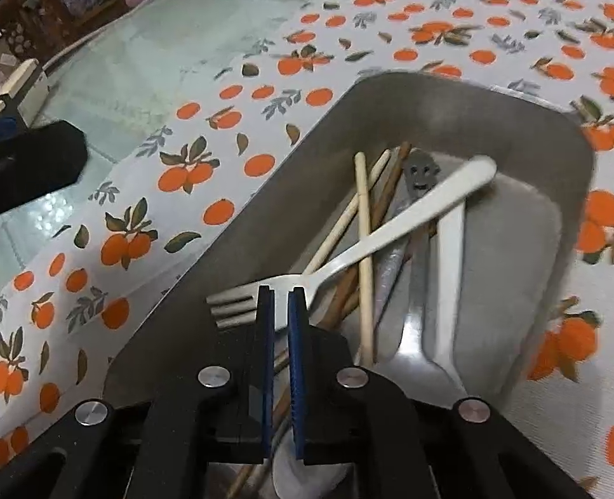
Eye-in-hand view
The spot at pixel column 40, row 51 nearer to the lens than the spot at pixel column 482, row 228?
[A] Yes
[B] No
B

The spot at pixel column 178, row 97 nearer to the lens than the spot at pixel column 165, row 416?
[A] Yes
[B] No
B

The spot at pixel column 393, row 273 nearer to the lens than the spot at pixel column 181, row 292?
[A] Yes
[B] No
B

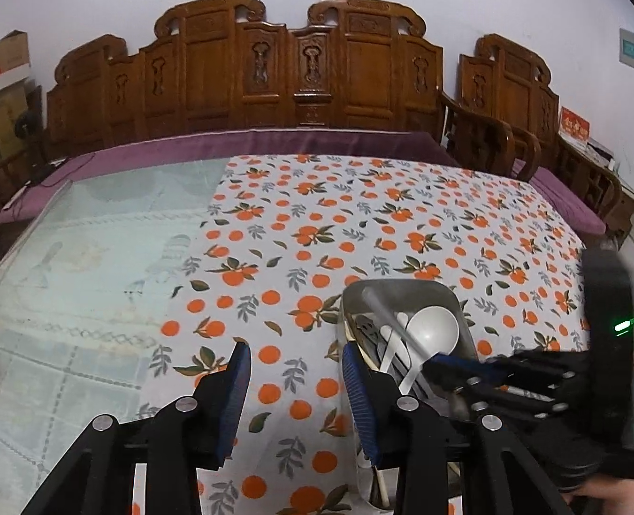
The spot at pixel column 284, row 133 nearer to the lens than the spot at pixel column 148, row 339?
[A] Yes
[B] No
B

The spot at pixel column 500, row 87 nearer to the lens than the spot at pixel column 203, row 501?
[A] Yes
[B] No
B

The spot at pixel column 401, row 136 nearer to the lens than the spot at pixel column 71, row 423?
[A] Yes
[B] No
B

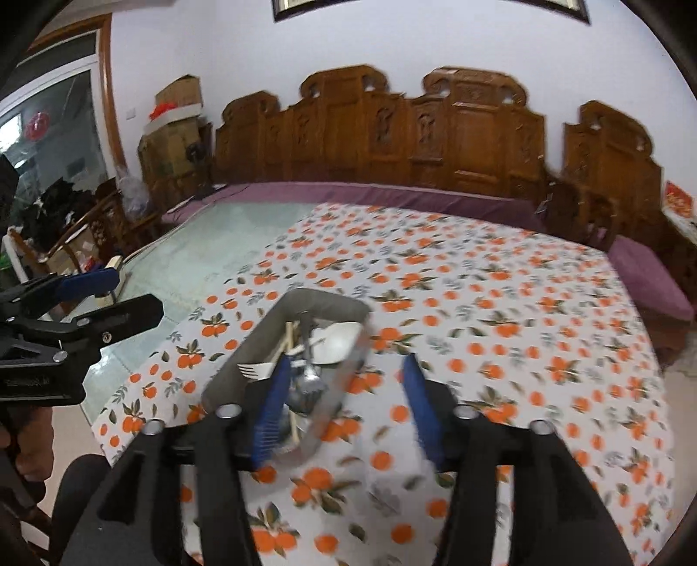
The spot at pixel column 359, row 122 nearer to the lens than the spot at pixel column 235, row 446?
[A] No
[B] Yes
A

The spot at pixel column 362, row 445 nearer to the lens than the spot at pixel column 202, row 362?
[A] Yes
[B] No
A

The spot at pixel column 424, row 118 nearer to the lens than the spot at pixel column 517, row 135?
[A] No
[B] Yes
A

